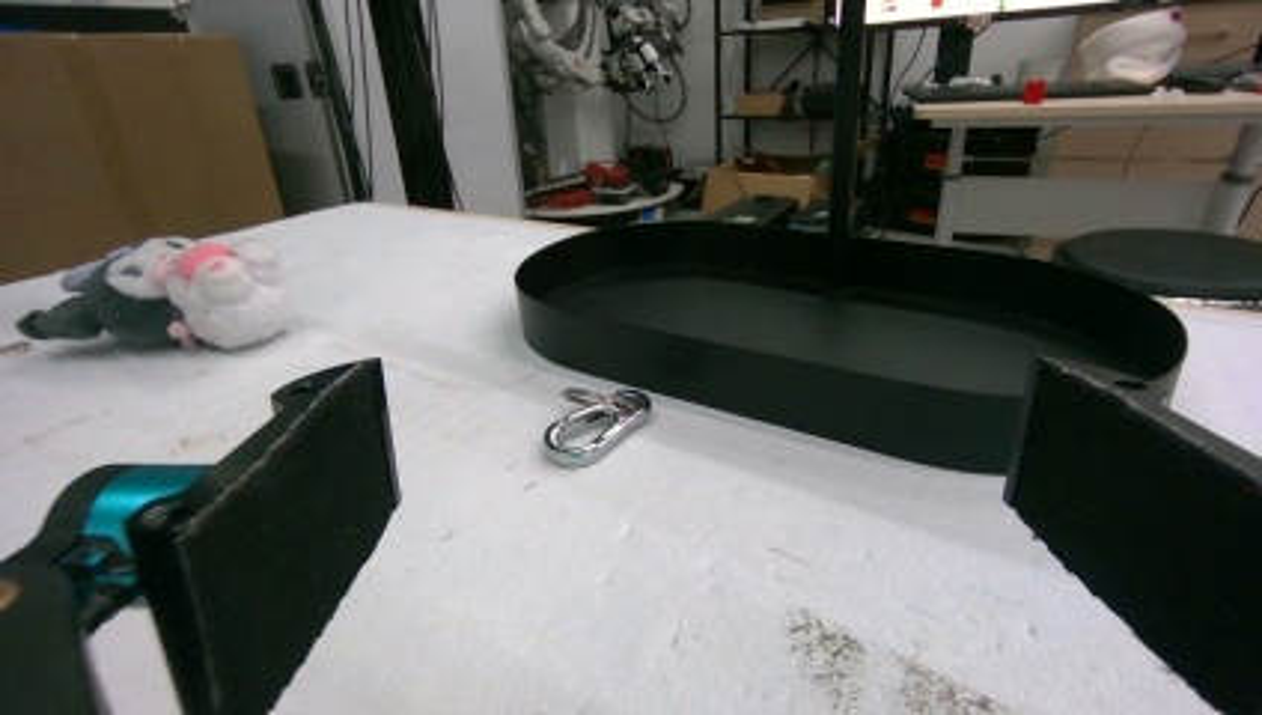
Operator: Fingers open to 0.8 inches. Is the clip too wide for them? Yes or no?
Robot: yes
Operator: The location of the clip @ (596, 421): how do I move the tray @ (831, 370) there, using the camera's left/right, up/down and forward/back?
Robot: 3 inches to the left, 1 inch down and 1 inch forward
